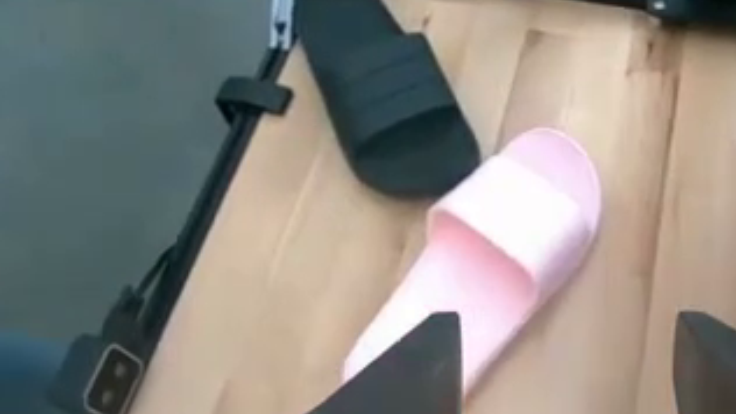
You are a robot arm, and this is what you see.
Work out how far the point at [236, 189] is from the camera's viewpoint. Tell me briefly. Roughly 63 cm from the viewpoint.
Camera distance of the point at [203, 294]? Tell me briefly. 59 cm.
Checking: how far is the point at [639, 31] from my camera right now? Tell me briefly. Maybe 64 cm.
How far is it from the point at [236, 189] over to the point at [639, 31]? Tell me briefly. Just about 37 cm.
Looking at this photo, what's the depth of the point at [674, 40]? Tell me briefly. Somewhere near 63 cm.
Give me the range from the camera to the point at [199, 45]. Tell me briefly. Maybe 191 cm.
